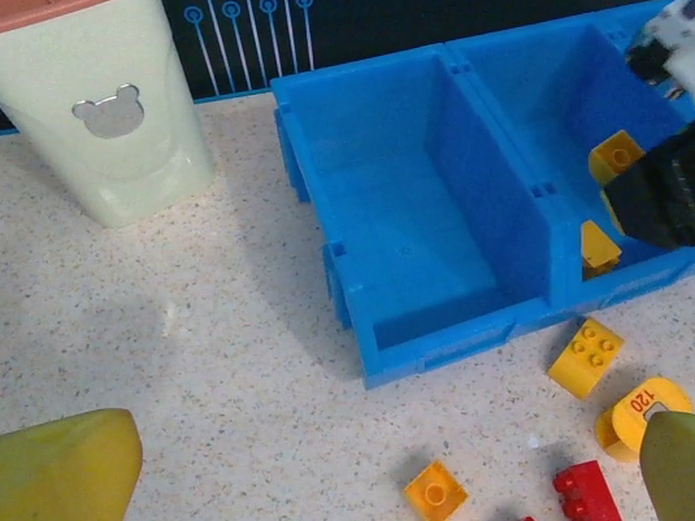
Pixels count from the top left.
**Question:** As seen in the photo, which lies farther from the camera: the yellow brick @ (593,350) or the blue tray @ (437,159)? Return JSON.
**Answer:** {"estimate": "blue tray"}

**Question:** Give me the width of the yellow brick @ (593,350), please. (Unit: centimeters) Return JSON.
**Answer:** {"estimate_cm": 3.1}

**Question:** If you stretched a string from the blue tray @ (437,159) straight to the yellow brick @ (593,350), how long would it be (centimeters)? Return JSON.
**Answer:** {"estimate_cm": 22.8}

